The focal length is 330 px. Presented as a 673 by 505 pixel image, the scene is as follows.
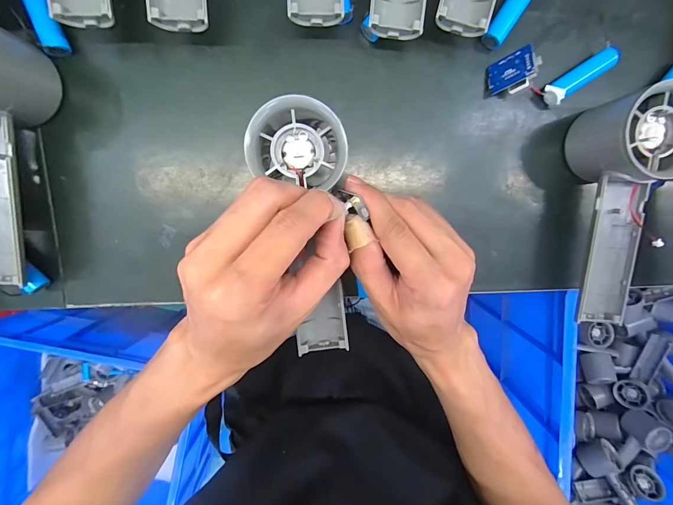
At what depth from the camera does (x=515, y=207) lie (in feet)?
0.814

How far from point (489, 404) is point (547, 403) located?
0.837 feet

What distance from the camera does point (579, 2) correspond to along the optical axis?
22.6cm

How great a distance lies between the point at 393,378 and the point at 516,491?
0.447ft

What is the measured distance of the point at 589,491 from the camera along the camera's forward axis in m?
0.614

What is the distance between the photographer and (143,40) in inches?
9.06

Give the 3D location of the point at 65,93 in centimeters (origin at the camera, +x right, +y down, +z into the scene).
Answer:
(-18.3, -10.8, 23.0)

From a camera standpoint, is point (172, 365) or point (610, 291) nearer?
point (172, 365)

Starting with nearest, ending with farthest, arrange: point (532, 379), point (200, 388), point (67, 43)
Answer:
point (200, 388) → point (67, 43) → point (532, 379)

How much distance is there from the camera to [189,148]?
25.0 centimetres

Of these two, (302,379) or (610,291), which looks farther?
(302,379)

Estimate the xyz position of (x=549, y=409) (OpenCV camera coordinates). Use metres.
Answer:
(0.285, 0.210, 0.426)

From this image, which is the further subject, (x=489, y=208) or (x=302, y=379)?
(x=302, y=379)

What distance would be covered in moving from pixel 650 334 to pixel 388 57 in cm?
78.7

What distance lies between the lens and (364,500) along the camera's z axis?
0.248 meters

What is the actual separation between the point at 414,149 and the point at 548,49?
11.9cm

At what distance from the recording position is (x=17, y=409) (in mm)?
837

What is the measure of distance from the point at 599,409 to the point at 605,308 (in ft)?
2.124

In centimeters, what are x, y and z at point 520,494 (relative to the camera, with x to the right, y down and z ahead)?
(15.3, 19.9, 26.4)

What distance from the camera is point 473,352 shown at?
24.6 centimetres

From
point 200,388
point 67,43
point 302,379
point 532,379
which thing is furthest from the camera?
point 532,379

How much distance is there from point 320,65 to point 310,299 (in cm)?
16.7

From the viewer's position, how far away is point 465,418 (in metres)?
0.254
